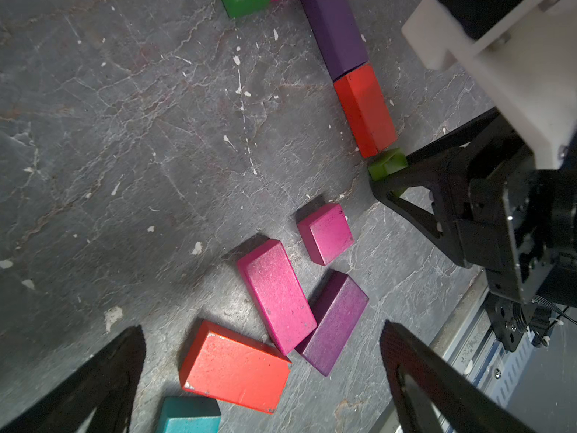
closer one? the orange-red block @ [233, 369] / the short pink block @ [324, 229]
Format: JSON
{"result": "orange-red block"}
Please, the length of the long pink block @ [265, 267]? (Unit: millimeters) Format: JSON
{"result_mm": 64}
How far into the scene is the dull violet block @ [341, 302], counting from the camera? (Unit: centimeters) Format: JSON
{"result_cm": 17.4}
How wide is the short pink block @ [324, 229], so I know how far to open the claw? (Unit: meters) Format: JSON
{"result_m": 0.033}
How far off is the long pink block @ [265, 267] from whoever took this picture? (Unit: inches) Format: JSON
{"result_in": 5.8}
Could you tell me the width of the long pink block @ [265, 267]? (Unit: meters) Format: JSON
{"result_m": 0.030}
